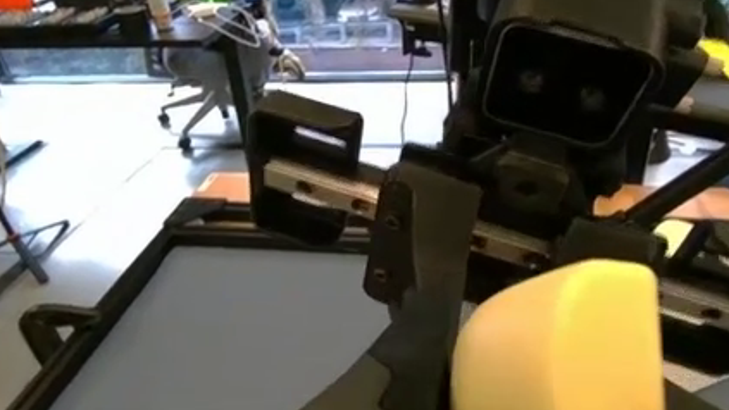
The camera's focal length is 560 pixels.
**Question:** Judging by depth only, is point [162, 343] nearer to the viewer than point [43, 145]? Format: JSON
**Answer:** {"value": true}

**Question:** Give an estimate of the distance between point [162, 343] and point [557, 200]. (Unit: centimetres) Format: JSON
**Answer:** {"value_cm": 49.1}

**Question:** What's the camera depth reading for point [564, 285] (centimetres)? Format: JSON
**Answer:** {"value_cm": 6.6}

**Question:** How far is point [18, 88] from where the picture was taken (centimetres)? Format: JSON
**Answer:** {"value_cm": 386.4}

**Question:** Order point [102, 140] and point [419, 219] by distance to the camera: which is closest? Format: JSON
**Answer:** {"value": "point [419, 219]"}

**Question:** How far does the camera sit from point [557, 200] (centimetres)? Format: JSON
**Answer:** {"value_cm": 17.3}

